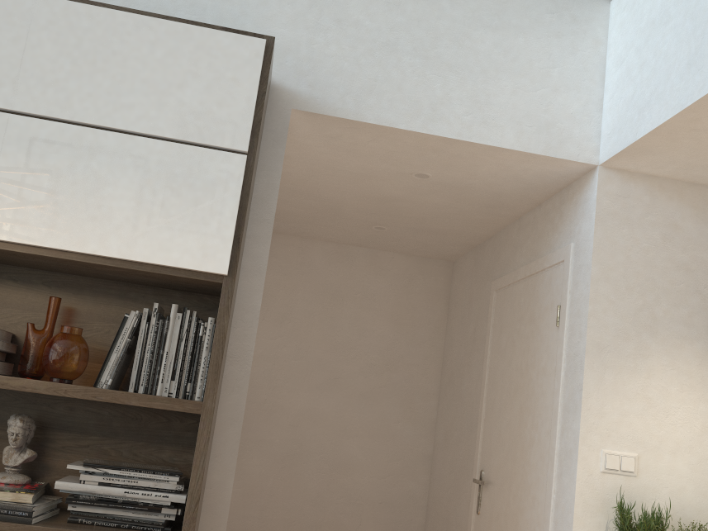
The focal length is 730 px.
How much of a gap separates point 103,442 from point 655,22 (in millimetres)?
2357

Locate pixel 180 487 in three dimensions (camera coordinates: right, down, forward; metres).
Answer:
(-0.52, 0.66, 2.17)

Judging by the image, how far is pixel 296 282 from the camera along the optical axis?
460cm

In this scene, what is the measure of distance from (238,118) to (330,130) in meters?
0.62

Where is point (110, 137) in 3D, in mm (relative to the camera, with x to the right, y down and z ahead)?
(-736, -387, 2225)

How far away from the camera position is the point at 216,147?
2.28 meters

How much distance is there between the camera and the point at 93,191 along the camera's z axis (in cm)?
219

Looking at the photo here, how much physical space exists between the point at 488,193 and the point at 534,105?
1.91ft

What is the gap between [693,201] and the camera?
9.43 feet

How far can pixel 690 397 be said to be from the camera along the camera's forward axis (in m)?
2.72

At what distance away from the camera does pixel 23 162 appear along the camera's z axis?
2172mm

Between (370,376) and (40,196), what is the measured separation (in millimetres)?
2761

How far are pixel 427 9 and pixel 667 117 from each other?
3.30 feet

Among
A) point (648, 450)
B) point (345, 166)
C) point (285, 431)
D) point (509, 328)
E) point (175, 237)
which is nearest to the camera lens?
point (175, 237)

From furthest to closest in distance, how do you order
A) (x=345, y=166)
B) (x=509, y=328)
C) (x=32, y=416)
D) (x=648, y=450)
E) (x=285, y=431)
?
(x=285, y=431) → (x=509, y=328) → (x=345, y=166) → (x=648, y=450) → (x=32, y=416)

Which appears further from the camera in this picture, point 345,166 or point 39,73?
point 345,166

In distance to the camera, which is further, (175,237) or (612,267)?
(612,267)

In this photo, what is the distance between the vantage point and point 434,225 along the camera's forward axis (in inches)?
156

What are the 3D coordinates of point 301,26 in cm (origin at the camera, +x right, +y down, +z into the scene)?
(-19, -90, 276)

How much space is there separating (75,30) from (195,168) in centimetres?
56

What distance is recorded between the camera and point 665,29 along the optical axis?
250cm

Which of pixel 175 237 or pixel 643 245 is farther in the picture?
pixel 643 245

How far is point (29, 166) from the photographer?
2.17 m
